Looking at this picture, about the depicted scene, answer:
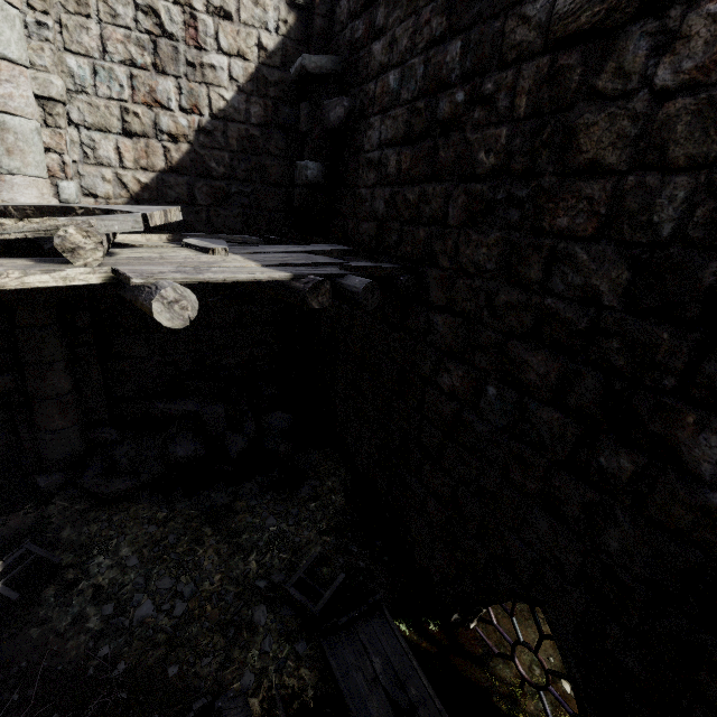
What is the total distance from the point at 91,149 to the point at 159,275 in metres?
4.90

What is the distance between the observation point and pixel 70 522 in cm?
568

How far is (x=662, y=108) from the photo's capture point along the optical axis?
2395mm

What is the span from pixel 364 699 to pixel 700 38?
20.8ft

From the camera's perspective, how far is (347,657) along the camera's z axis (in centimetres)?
429

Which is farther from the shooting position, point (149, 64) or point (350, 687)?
point (149, 64)

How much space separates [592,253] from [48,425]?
26.6 ft

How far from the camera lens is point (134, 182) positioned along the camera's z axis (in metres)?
6.03

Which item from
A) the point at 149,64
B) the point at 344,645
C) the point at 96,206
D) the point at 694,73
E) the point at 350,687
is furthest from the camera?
the point at 149,64

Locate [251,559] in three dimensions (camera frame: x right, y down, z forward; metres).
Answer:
(-1.60, 3.00, 5.35)

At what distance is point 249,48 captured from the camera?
6.12 meters

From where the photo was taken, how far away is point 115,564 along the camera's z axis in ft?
16.9

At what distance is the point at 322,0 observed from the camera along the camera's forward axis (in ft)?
20.1

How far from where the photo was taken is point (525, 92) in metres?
3.19

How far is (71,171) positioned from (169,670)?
693 cm

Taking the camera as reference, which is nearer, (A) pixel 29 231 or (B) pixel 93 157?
(A) pixel 29 231

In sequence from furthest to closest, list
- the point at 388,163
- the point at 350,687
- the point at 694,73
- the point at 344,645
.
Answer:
1. the point at 388,163
2. the point at 344,645
3. the point at 350,687
4. the point at 694,73

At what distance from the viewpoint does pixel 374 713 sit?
3.87 meters

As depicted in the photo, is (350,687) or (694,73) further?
(350,687)

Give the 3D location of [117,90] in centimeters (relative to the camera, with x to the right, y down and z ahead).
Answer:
(-373, -415, 554)

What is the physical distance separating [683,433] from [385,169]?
178 inches

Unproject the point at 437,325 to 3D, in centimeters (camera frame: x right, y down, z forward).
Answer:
(96, -40, 437)

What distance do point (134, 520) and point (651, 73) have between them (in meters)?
7.95
